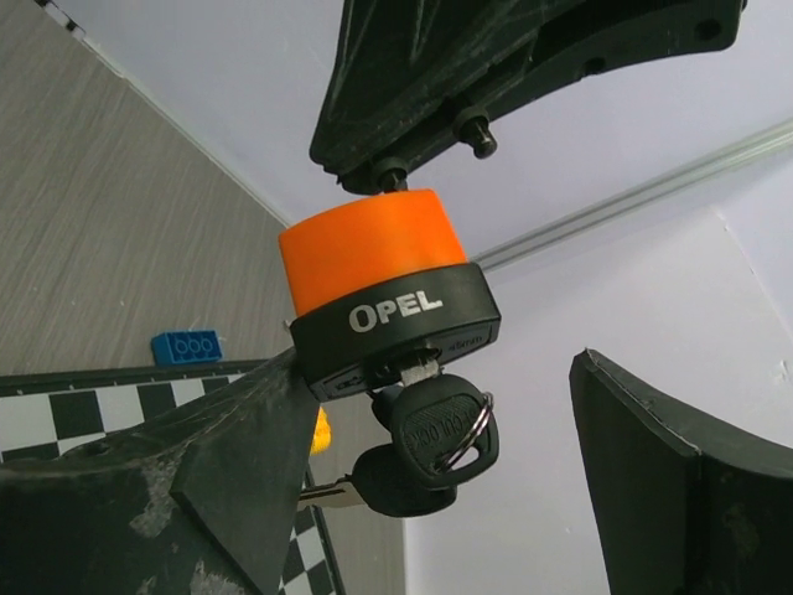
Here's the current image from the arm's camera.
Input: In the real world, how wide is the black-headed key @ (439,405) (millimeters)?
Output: 22 mm
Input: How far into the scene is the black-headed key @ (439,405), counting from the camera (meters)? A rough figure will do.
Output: 0.11 m
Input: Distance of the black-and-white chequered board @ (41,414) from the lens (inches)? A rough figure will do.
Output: 15 in
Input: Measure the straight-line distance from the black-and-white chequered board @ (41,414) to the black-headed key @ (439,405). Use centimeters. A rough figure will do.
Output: 40 cm
